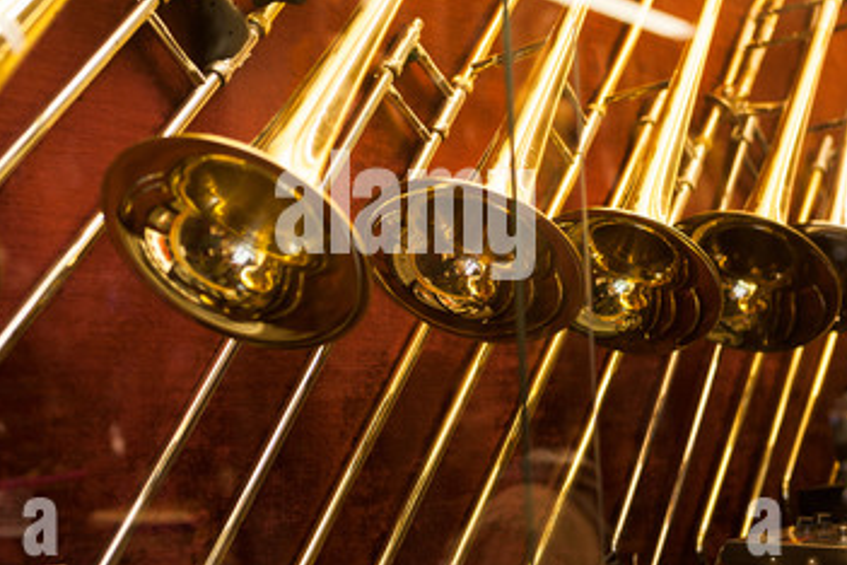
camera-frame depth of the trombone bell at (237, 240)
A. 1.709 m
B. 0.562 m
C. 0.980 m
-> C
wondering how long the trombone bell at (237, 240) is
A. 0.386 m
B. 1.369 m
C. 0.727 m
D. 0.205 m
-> D
